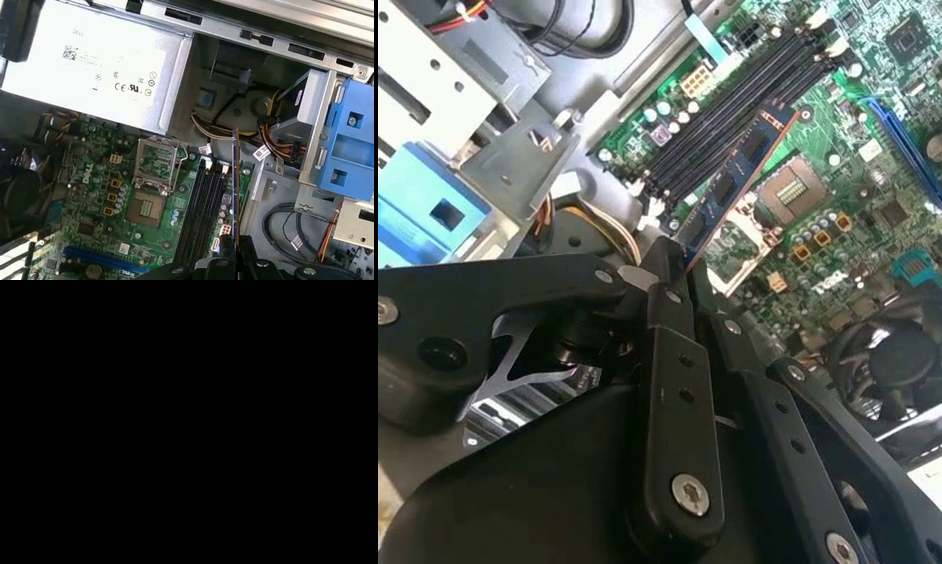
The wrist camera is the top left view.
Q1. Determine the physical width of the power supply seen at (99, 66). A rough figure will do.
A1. 75 mm

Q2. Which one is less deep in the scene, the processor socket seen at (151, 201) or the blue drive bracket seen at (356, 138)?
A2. the blue drive bracket

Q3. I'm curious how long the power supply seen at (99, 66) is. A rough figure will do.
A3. 115 mm

